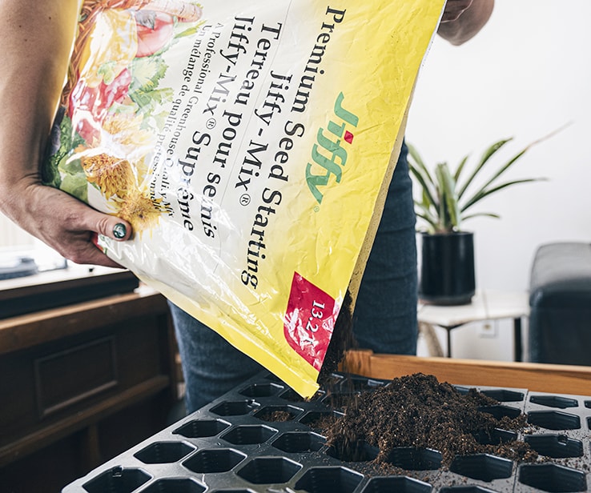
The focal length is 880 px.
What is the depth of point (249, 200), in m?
0.905
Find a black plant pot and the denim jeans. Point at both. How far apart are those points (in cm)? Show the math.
Black plant pot: at (447, 268), depth: about 210.6 cm
Denim jeans: at (368, 318), depth: about 125.7 cm
Gap in the image plane: about 26.4 cm
Depth gap = 210.6 - 125.7 = 84.9 cm
Distance = sqrt(gap in the image plane^2 + depth gap^2) = sqrt(26.4^2 + 84.9^2) = 88.9 cm
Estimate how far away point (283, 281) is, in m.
0.894
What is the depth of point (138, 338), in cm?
167.5
